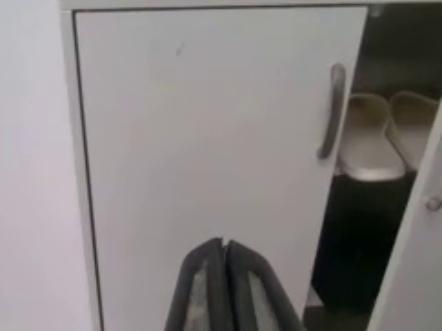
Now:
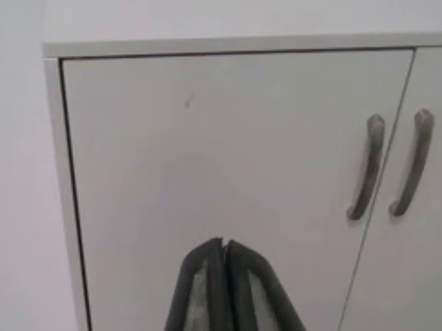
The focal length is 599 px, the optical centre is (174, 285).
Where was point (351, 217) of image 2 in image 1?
[320, 156]
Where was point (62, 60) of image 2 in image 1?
[75, 13]
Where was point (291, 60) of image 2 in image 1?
[264, 15]
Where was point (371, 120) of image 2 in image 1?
[334, 69]
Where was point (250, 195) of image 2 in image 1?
[232, 134]
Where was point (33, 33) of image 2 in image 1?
[46, 6]
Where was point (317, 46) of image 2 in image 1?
[285, 2]
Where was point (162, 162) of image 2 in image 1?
[158, 103]
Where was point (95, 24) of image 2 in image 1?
out of view
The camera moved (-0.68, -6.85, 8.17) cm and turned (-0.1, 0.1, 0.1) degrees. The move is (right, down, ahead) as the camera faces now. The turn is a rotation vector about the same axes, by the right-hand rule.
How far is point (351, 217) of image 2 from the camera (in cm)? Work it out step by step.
Same point in image 1: (320, 156)
Lens distortion: small
With the camera's turn undone = (320, 156) rotated by (0.1, -0.1, -0.1) degrees = (319, 155)
Shift in y = 155 - 217 = -62 px
Pixels from centre = 155 - 285 = -130 px
Depth = (focal length * move down - pixels from centre * move ahead) / shift = (599 * (-6.85) - (-130) * 8.17) / (-62) = (-4103.15 - (-1062.1)) / (-62) = -3041.05 / (-62) = 49.0 cm
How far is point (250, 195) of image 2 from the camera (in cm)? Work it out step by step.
Same point in image 1: (232, 134)
Lens distortion: small
With the camera's turn undone = (232, 134) rotated by (0.1, -0.1, -0.1) degrees = (231, 133)
Shift in y = 133 - 195 = -62 px
Pixels from centre = 133 - 285 = -152 px
Depth = (focal length * move down - pixels from centre * move ahead) / shift = (599 * (-6.85) - (-152) * 8.17) / (-62) = (-4103.15 - (-1241.84)) / (-62) = -2861.31 / (-62) = 46.2 cm
